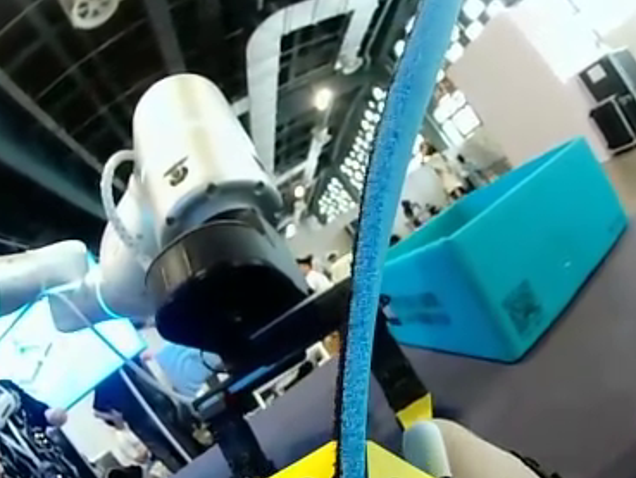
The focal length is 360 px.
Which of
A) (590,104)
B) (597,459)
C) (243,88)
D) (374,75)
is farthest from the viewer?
(374,75)

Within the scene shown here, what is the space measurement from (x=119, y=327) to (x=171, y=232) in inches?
70.47

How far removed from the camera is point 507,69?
4.829m

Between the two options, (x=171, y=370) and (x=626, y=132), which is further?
(x=626, y=132)

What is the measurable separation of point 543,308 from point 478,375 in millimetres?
100

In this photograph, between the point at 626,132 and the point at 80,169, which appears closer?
the point at 626,132

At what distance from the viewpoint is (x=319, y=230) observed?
7508mm

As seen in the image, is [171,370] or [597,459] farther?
[171,370]

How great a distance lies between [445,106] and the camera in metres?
6.726

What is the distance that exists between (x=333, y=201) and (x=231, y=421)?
24.247 feet

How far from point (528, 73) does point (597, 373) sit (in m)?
5.932

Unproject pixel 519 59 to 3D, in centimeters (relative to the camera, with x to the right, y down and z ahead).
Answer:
(296.8, -298.0, 455.3)

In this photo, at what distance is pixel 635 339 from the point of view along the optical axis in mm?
198

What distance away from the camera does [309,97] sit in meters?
7.743

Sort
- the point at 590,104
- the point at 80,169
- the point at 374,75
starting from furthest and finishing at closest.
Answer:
1. the point at 374,75
2. the point at 80,169
3. the point at 590,104

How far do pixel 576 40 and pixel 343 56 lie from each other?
4.434 meters

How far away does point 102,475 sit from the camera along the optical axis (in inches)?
91.38

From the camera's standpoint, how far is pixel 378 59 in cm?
717.6

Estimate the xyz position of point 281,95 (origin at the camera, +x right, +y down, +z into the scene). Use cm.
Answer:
(-82.0, -312.8, 745.0)

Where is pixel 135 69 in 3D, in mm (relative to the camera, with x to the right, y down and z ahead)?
(-2967, -2872, 4933)

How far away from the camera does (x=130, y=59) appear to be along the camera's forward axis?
15.461ft

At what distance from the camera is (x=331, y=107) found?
788.1 centimetres

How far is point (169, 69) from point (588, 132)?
6581mm
